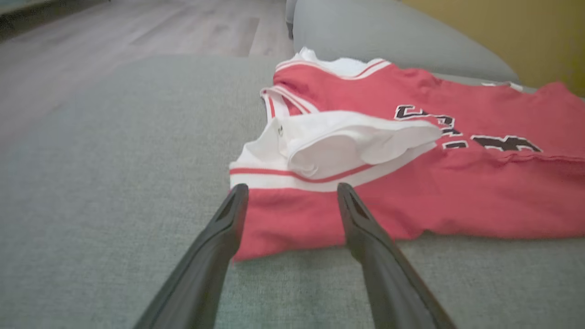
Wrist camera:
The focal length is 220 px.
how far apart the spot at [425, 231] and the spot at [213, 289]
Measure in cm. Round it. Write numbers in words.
fourteen centimetres
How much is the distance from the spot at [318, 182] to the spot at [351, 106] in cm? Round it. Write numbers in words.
twelve centimetres
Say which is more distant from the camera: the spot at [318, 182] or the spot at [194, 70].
the spot at [194, 70]
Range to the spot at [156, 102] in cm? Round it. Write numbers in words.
twenty-three centimetres
